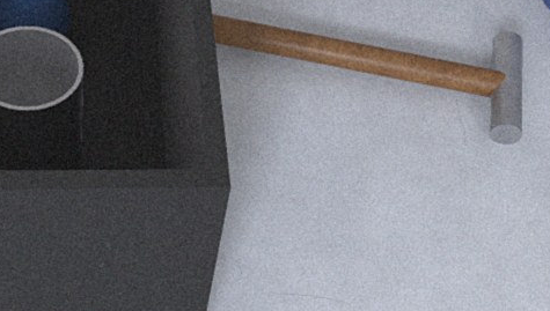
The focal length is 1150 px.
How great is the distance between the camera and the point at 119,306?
0.753 meters

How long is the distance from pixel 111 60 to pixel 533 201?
0.374m

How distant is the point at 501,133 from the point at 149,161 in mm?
300

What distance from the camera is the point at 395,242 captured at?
917 mm

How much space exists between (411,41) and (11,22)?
1.186ft

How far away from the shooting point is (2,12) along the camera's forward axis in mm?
927

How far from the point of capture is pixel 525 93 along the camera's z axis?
1033 mm

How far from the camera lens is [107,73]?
97.5cm

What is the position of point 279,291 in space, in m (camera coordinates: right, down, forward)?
(0.003, 0.103, 0.874)

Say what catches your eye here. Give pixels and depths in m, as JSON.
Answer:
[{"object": "hammer", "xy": [398, 65], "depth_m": 1.001}, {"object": "mug", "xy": [26, 81], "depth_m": 0.894}, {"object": "ball", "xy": [29, 6], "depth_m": 0.924}]

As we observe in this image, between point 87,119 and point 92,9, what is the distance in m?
0.124

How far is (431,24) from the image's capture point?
106.8 cm

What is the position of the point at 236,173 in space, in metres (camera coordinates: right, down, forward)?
(-0.031, 0.015, 0.935)

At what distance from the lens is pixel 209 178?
0.657 meters

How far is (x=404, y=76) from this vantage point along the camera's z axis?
1.006 metres
